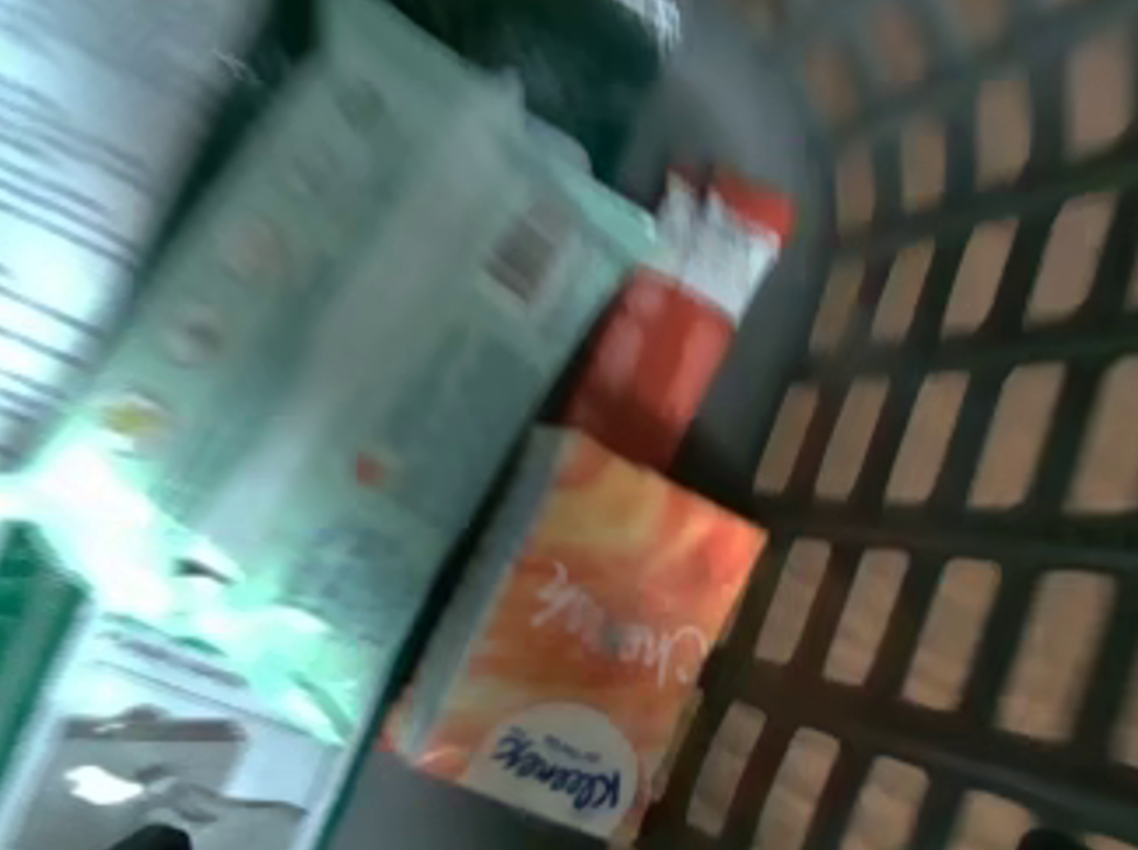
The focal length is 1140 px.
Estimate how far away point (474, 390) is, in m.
0.23
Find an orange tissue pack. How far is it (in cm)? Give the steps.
Position in the image: (583, 645)
Endpoints: (499, 799), (664, 483)
Size in the image = √((664 - 499)² + (799 - 483)²) = 356 px
Real size ≈ 7.0 cm
Distance = focal length · real size / size in the image = 1140 · 7.0 / 356 = 22.4 cm
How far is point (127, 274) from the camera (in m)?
0.22
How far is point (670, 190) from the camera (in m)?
0.26
